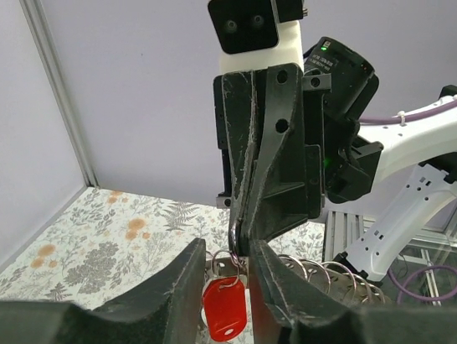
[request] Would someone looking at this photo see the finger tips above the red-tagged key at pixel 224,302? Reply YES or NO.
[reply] YES
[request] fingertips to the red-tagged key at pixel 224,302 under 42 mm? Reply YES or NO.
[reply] YES
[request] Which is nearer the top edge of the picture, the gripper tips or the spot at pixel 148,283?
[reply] the gripper tips
